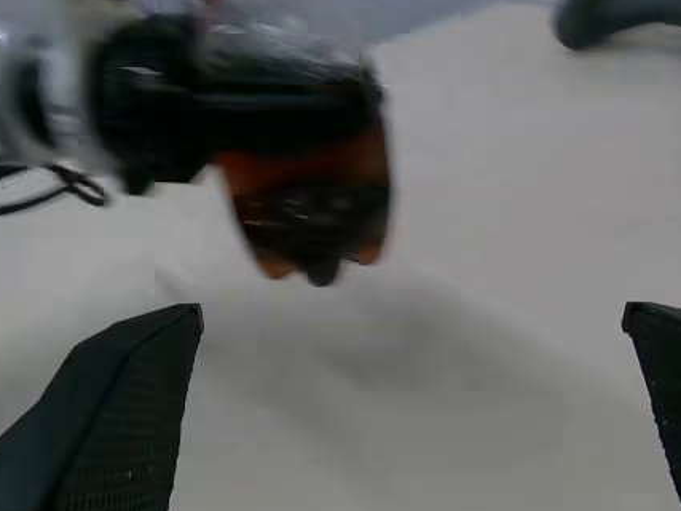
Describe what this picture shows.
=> Between two dark gripper fingers, a blurry black, white and orange-brown mechanical-looking object reaches in from the upper left over a pale surface, with a dark rounded object at the top right.
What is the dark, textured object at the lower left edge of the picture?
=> A gripper finger
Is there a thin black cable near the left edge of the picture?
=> Yes, a thin black cable is visible near the left edge.
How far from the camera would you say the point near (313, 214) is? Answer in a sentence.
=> The image puts the point near (313, 214) at a depth of 23.7 centimetres.
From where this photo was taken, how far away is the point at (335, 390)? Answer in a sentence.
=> Measured from the camera, the point at (335, 390) is 28.7 centimetres away.
